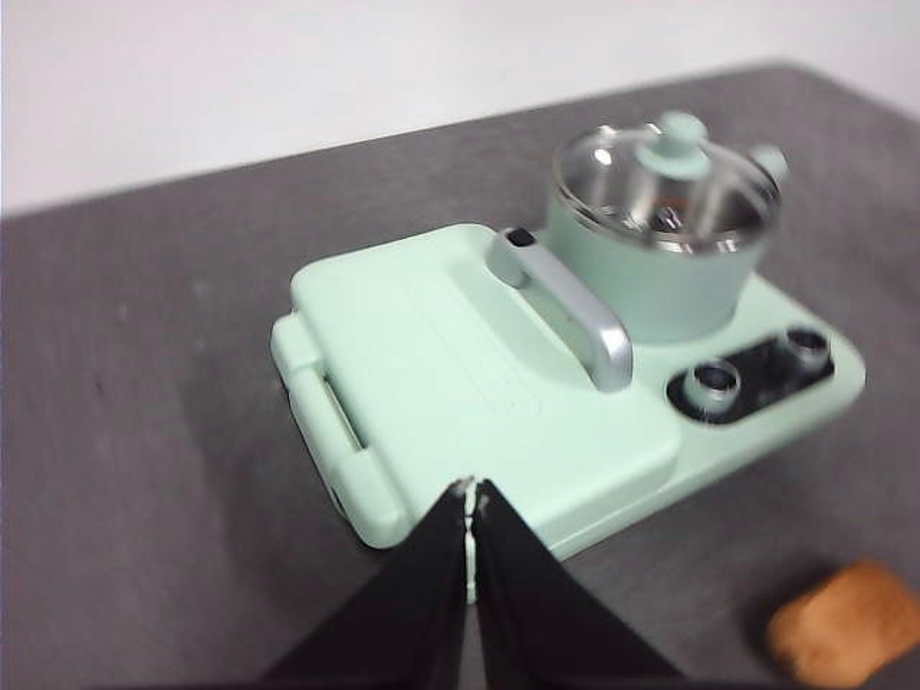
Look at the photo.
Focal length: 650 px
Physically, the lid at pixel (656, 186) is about 0.16 m in length.
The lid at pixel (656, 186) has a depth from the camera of 0.45 m.
